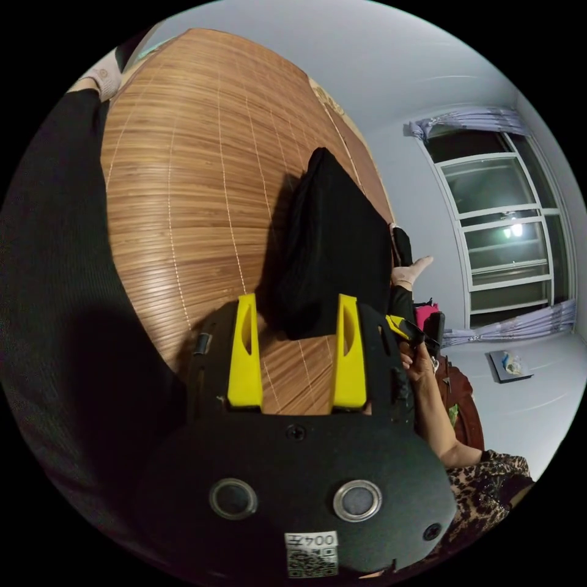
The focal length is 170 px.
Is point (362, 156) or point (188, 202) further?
point (362, 156)

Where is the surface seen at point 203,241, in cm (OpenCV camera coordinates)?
(-10.8, -6.7, 18.0)

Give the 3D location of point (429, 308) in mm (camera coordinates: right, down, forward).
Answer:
(776, 56, 816)

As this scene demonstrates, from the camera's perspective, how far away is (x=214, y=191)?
191mm

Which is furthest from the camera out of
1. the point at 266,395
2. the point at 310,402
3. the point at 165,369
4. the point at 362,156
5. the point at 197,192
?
the point at 362,156

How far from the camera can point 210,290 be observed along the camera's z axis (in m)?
0.184

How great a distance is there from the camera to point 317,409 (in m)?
0.302

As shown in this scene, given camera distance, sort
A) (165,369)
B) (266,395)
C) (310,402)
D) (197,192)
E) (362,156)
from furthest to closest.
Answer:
(362,156) → (310,402) → (266,395) → (197,192) → (165,369)

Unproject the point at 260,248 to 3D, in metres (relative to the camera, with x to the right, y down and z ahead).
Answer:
(-0.051, -0.073, 0.242)

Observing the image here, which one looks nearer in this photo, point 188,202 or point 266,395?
point 188,202

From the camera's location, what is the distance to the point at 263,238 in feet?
0.811

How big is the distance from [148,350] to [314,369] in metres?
0.267

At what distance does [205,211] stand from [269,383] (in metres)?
0.246

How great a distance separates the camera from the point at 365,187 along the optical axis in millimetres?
728

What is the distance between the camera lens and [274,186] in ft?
0.898

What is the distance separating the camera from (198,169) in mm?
170

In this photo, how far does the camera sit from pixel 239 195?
0.719 ft

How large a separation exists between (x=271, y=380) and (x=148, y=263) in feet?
0.703

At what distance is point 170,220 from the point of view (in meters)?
0.150

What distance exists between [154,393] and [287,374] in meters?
0.189

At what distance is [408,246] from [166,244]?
1280mm

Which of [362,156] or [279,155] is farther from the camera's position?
[362,156]
